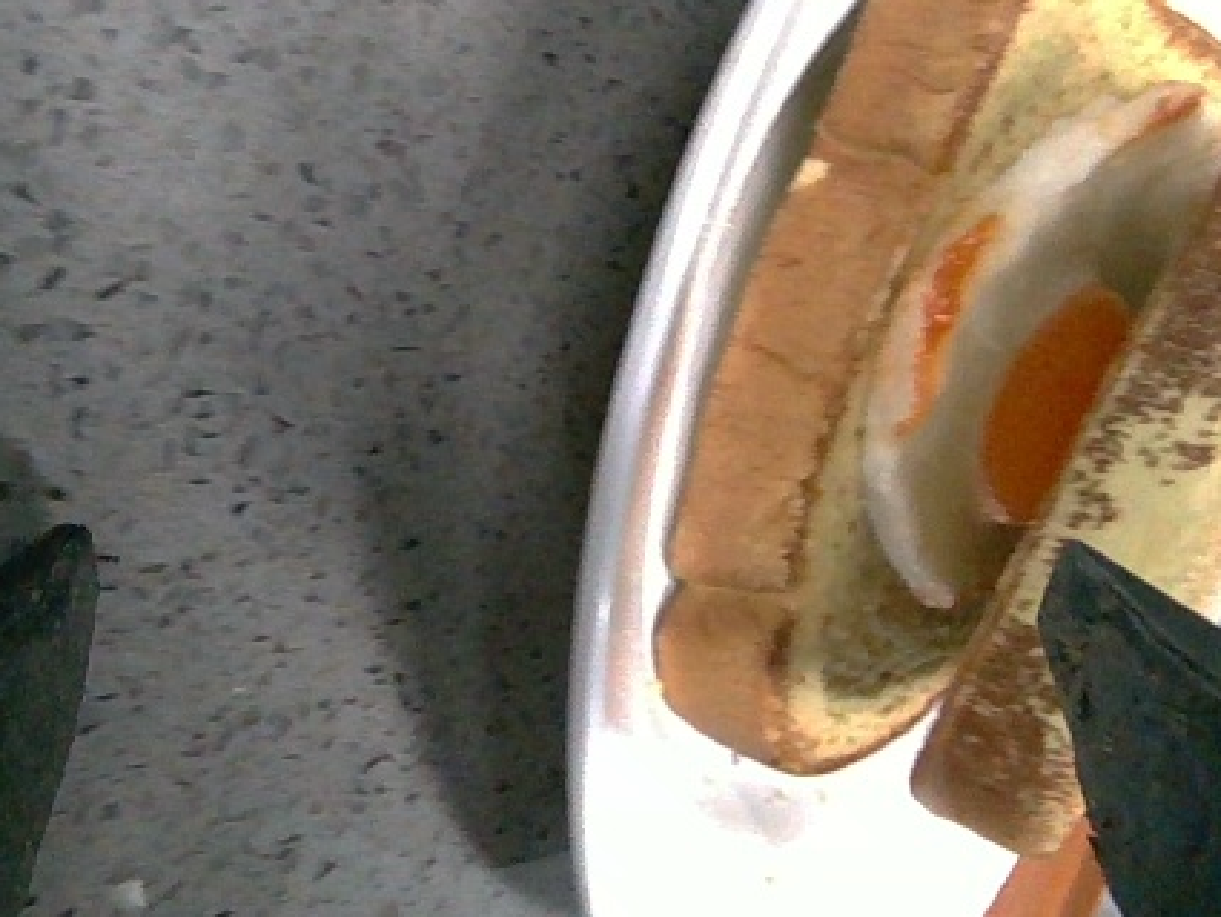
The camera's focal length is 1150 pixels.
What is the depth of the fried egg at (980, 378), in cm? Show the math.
True span ≈ 7.3 cm
Edges: (885, 555), (1130, 100)
Apparent span = √((1130 − 885)² + (555 − 100)²) = 517 px
Depth = focal length × true span ÷ apparent span = 1150 × 7.3 ÷ 517 = 16.2 cm
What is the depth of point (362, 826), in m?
0.144
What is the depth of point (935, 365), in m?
0.150
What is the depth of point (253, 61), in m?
0.108
